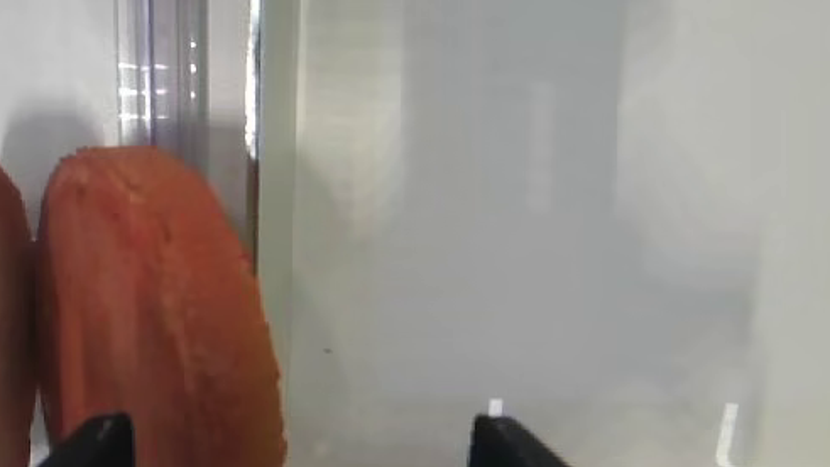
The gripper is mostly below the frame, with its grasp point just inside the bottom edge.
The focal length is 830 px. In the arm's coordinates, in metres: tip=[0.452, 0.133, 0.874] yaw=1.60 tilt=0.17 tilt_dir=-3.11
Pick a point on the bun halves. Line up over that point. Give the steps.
Bun halves: pixel (21, 379)
Where the gripper would land: (299, 410)
Offset right in the picture ≈ -0.062 m
Offset up in the picture ≈ -0.013 m, ignoring height (the point only appears above the landing spot because of the viewpoint)
Picture right, in the arm's axes = (cos(yaw), sin(yaw)) = (cos(1.60), sin(1.60)) = (-0.029, 1.000)
Picture up, in the arm's axes = (-sin(yaw), cos(yaw)) = (-1.000, -0.029)
Move = offset right × picture right + offset up × picture up = -0.062 × (-0.029, 1.000) + (-0.013) × (-1.000, -0.029) = (0.015, -0.062) m
Target = tip + move = (0.452, 0.133) + (0.015, -0.062) = (0.467, 0.071) m
Length of the move = √(0.015² + (-0.062)²) = 0.064 m
Lined up before the move (within 0.02 m)? 0.064 ≥ 0.02, so no
